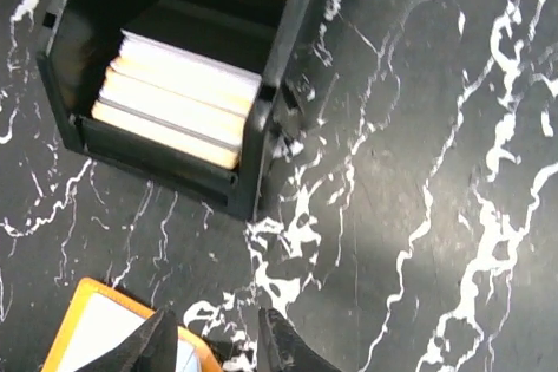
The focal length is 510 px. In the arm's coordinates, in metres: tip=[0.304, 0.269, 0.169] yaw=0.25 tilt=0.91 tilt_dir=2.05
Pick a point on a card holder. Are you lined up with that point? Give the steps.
Card holder: at (241, 26)
Where the gripper would land, going straight down: (297, 289)
Error right in the image ~ -0.024 m
Error up in the image ~ 0.143 m
Image right, in the arm's axes = (cos(yaw), sin(yaw)) = (cos(0.25), sin(0.25)) = (0.969, 0.247)
Image up, in the arm's axes = (-sin(yaw), cos(yaw)) = (-0.247, 0.969)
Move = error right * image right + error up * image up = -0.024 * (0.969, 0.247) + 0.143 * (-0.247, 0.969) = (-0.059, 0.133) m
Goal = tip + move = (0.304, 0.269) + (-0.059, 0.133) = (0.245, 0.402) m
Length of the move = sqrt((-0.059)**2 + 0.133**2) = 0.145 m
Lined up (within 0.02 m)? 0.145 >= 0.02, so no
